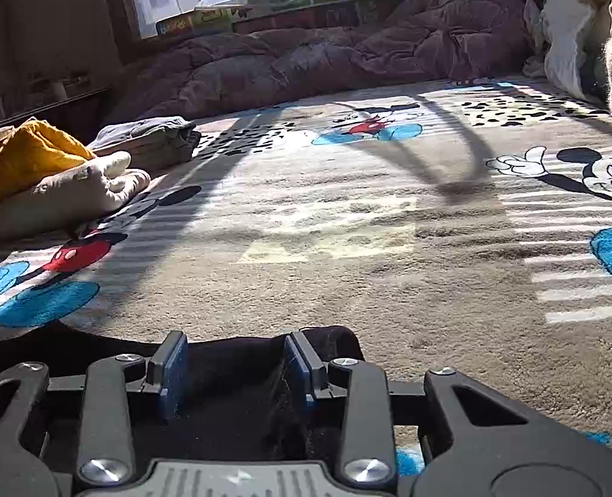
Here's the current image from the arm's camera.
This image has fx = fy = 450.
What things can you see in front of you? Cartoon-patterned blanket, folded cloths, purplish bedding, black fabric
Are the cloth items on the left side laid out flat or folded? They are folded and piled up.
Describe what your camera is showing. A gripper with a black cloth between its jaws is over a sunlit beige blanket with Mickey Mouse-style prints, with folded fabrics on the left and a rumpled purplish cover at the back.
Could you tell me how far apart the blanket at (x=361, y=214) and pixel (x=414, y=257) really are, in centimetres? approx. 10.4 centimetres
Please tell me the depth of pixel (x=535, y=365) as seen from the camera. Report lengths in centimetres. approx. 19.0 centimetres
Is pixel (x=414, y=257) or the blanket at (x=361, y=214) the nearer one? pixel (x=414, y=257)
